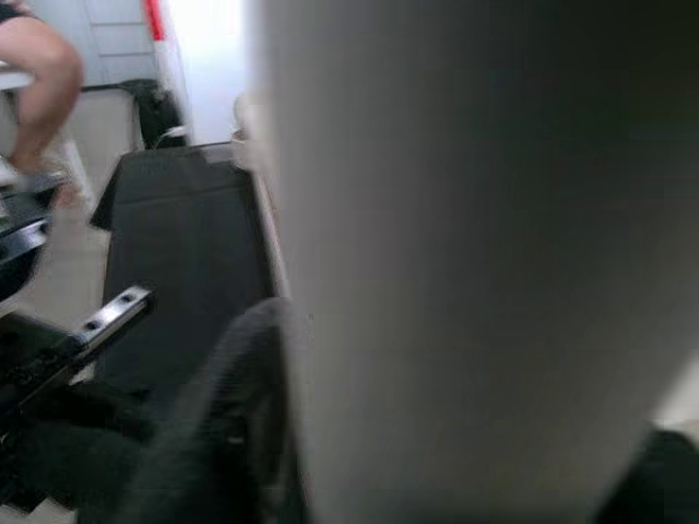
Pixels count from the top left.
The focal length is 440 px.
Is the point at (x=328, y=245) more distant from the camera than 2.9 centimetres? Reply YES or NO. YES
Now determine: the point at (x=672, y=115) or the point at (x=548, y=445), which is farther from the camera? The point at (x=548, y=445)
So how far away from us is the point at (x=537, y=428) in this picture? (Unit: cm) 7 centimetres
